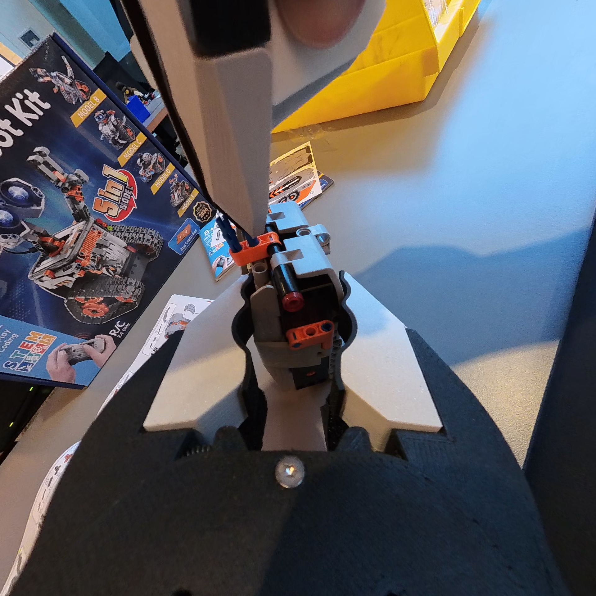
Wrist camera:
The range from the camera to the orange connector at (256, 250) is 11.2 cm.
A string stretched from the kit box at (80, 209) to the orange connector at (256, 250) would measure 28.8 cm.
Between the grey table at (419, 193) and the yellow bin at (387, 74), the one more in the foreground is the grey table.
Along the optical axis, the kit box at (80, 209) is offset behind the pin at (225, 230) by 17.4 cm.
The estimated distance from point (160, 300) to the grey table at (419, 193) is 35.0 cm.
